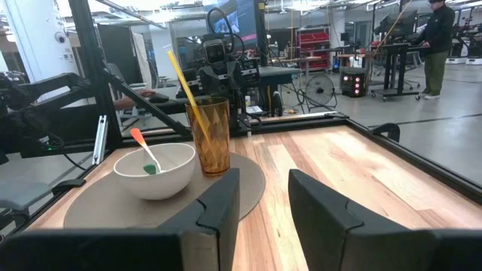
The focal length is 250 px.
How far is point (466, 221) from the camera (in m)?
0.341
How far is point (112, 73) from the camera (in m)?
0.720
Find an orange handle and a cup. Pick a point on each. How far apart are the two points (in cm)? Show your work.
Orange handle: pixel (139, 139), depth: about 54.4 cm
Cup: pixel (211, 135), depth: about 51.1 cm
Gap across the image: about 16.4 cm
Depth gap = 54.4 - 51.1 = 3.3 cm
Total distance = sqrt(gap across the image^2 + depth gap^2) = sqrt(16.4^2 + 3.3^2) = 16.7 cm
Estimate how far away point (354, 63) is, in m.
5.212
